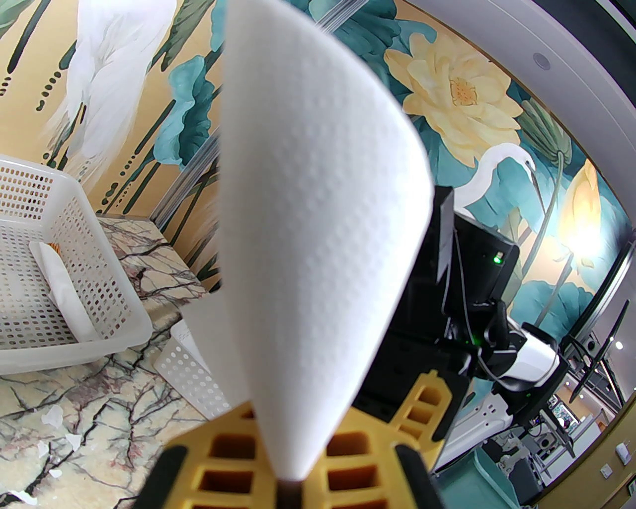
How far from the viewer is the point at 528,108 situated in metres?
0.600

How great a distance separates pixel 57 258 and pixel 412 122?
0.762 meters

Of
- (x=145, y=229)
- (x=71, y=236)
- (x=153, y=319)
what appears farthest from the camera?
(x=145, y=229)

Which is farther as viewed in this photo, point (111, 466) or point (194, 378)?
point (194, 378)

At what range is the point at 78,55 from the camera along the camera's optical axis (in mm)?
369

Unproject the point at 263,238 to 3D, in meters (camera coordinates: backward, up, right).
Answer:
(-0.046, 0.001, -0.004)

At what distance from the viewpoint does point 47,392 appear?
0.900 feet

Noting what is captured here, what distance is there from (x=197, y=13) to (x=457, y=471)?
1.180 meters

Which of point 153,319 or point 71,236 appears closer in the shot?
point 71,236

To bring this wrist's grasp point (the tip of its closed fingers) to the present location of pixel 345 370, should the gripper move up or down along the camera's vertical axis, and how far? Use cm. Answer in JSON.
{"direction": "up", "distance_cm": 2.6}

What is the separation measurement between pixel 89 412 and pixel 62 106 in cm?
46.9

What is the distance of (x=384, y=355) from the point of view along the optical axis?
0.170 metres

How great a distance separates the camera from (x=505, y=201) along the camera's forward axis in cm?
63.0

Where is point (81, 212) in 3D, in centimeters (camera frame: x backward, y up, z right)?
(-45.2, 5.1, -33.2)

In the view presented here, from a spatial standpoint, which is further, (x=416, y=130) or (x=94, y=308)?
(x=416, y=130)

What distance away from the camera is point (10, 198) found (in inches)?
14.63

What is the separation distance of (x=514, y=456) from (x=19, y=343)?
160.7 cm

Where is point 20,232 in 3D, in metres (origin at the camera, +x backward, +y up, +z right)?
(-0.403, 0.019, -0.442)

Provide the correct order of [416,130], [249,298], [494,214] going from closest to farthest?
[249,298] → [494,214] → [416,130]

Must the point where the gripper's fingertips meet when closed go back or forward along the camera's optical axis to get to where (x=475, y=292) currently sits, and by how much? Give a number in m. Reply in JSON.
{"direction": "forward", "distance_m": 0.114}

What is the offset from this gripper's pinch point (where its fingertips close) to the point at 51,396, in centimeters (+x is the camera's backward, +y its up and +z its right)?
(-18.4, -13.2, -27.2)

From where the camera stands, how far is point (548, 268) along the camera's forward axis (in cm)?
58.9

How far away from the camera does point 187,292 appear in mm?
700

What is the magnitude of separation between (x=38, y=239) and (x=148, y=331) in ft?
0.934

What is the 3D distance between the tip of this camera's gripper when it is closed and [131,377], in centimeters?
40.7

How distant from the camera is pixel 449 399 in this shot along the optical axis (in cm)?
11.9

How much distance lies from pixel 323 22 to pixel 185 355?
82.3 centimetres
